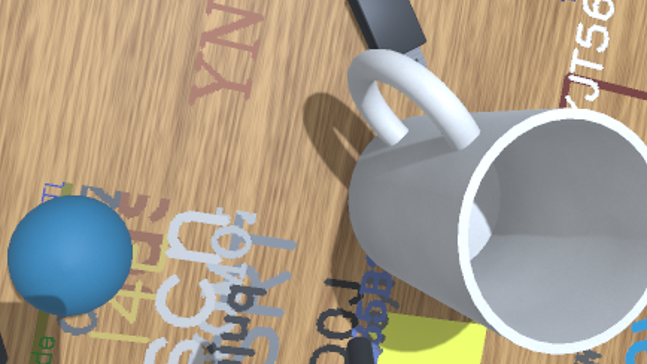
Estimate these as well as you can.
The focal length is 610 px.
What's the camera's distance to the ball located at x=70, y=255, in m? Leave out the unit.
0.181
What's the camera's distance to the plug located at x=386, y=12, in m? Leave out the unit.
0.238
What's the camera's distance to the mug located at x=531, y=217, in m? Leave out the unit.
0.245
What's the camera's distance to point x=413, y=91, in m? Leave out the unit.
0.176
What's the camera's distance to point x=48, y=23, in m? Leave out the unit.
0.208
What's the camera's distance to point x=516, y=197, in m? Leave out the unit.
0.255
